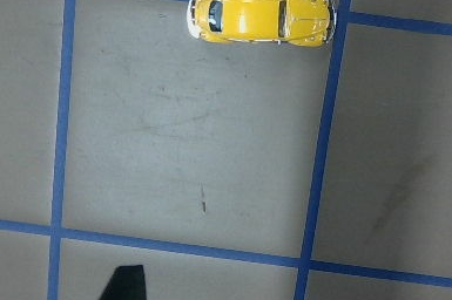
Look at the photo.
<question>gripper to the yellow beetle car move?? left right up down fwd back</question>
<answer>4.8cm to the left, then 7.9cm up, then 28.8cm forward</answer>
